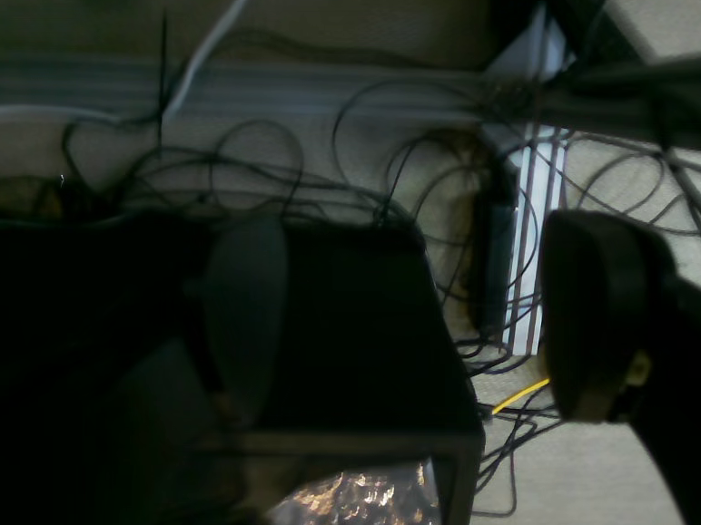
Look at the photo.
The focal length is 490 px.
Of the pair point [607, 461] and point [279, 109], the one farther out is point [607, 461].
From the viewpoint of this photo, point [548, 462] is 591 millimeters away.
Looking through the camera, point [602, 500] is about 601 millimeters away.
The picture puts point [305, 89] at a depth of 487 millimeters.
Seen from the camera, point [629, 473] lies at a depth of 586 millimeters.
